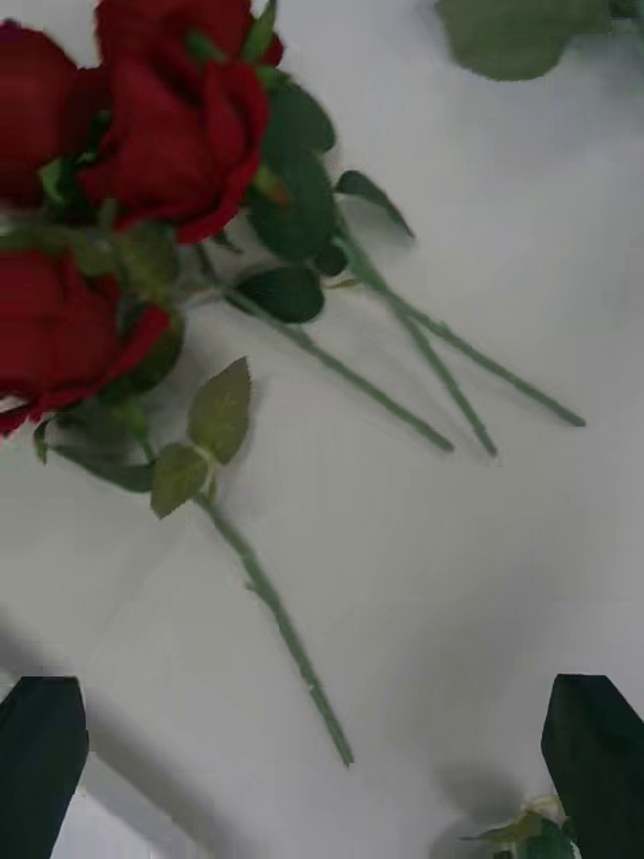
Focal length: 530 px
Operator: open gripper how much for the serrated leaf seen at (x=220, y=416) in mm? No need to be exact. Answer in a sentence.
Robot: The real-world width of the serrated leaf seen at (x=220, y=416) is close to 29 mm.
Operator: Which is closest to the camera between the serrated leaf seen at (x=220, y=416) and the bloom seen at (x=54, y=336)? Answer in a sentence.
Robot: The nearer to the camera, of the serrated leaf seen at (x=220, y=416) and the bloom seen at (x=54, y=336), is the bloom.
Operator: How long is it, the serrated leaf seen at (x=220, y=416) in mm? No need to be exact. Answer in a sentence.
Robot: The true length of the serrated leaf seen at (x=220, y=416), not its pixel size, is 45 mm.
